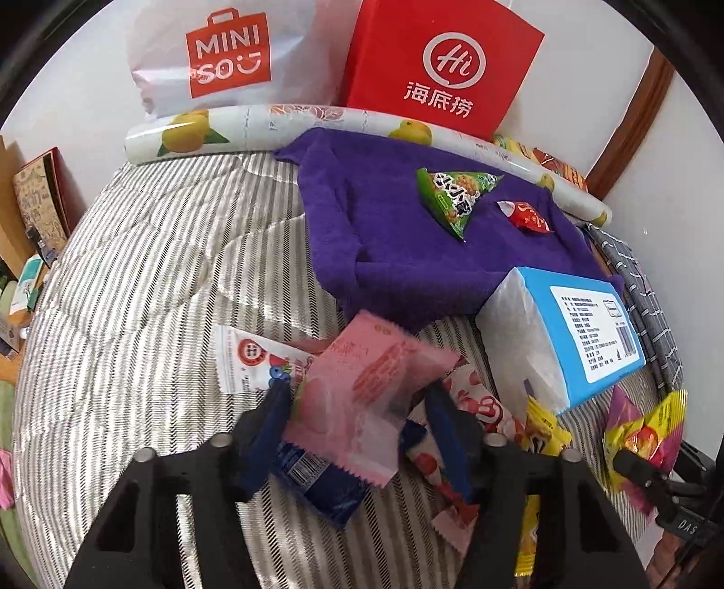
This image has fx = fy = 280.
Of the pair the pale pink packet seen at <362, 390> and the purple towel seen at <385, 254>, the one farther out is the purple towel.
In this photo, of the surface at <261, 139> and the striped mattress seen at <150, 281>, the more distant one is the surface at <261, 139>.
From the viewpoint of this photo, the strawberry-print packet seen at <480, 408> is 13 centimeters away.
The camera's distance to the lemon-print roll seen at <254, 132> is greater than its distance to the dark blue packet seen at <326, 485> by 12 centimeters.
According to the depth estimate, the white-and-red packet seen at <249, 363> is 12 centimeters from the camera.
